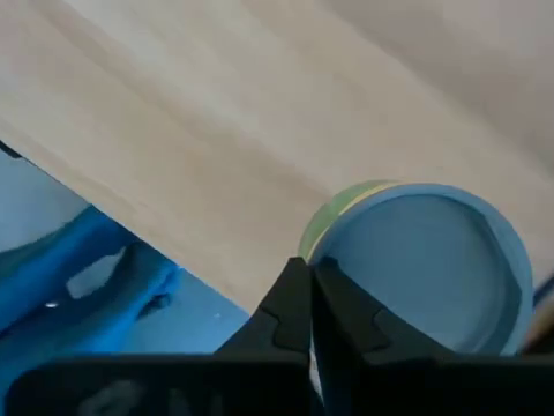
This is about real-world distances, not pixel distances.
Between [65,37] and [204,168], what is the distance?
123 millimetres

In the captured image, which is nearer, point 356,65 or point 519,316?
point 519,316

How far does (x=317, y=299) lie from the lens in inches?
3.29

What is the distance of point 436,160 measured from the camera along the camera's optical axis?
228 mm

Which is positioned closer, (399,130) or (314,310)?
(314,310)

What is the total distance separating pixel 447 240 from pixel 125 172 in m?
0.220

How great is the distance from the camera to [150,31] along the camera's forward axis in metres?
0.230

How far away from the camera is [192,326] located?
53.47 inches

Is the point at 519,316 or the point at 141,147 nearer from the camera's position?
the point at 519,316

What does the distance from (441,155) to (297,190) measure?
9.2 centimetres

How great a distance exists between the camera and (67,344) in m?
0.796

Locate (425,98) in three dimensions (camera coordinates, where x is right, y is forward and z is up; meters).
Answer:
(0.088, 0.218, 0.065)

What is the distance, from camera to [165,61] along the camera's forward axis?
9.23 inches

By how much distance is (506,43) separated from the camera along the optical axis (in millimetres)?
243

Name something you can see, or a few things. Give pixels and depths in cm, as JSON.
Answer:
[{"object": "can", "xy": [416, 272], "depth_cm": 11.4}]

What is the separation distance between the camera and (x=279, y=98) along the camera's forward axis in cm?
23.1

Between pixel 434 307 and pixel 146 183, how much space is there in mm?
209

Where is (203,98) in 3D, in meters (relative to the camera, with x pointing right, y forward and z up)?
(-0.047, 0.238, 0.070)
